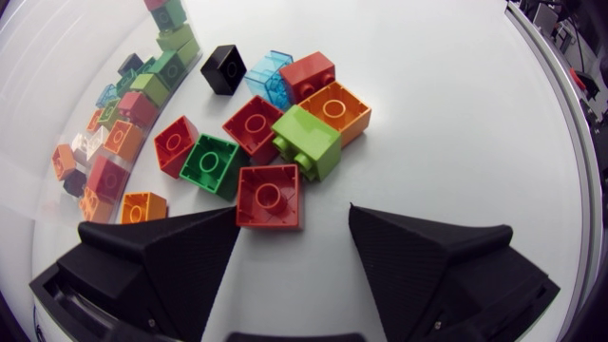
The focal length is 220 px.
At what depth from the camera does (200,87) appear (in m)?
0.187

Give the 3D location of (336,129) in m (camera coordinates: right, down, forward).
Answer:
(0.024, -0.015, 0.124)

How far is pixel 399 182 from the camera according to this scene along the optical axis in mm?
117

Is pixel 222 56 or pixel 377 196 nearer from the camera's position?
pixel 377 196

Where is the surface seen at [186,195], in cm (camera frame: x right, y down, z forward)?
(-7.8, 2.9, 13.9)

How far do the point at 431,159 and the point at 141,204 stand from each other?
204mm

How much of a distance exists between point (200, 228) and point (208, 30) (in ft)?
0.911

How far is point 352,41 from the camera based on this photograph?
0.180 metres

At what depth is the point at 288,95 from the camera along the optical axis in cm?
14.3

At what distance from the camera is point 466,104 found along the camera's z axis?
0.131 m

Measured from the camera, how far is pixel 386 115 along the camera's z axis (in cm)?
13.9

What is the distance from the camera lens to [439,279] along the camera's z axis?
37 mm

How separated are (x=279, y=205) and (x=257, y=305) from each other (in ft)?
0.205

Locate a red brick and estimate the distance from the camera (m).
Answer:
(268, 198), 0.113 m

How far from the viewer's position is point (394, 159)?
124mm

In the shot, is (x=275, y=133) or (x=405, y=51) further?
(x=405, y=51)

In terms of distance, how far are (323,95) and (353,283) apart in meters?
0.110
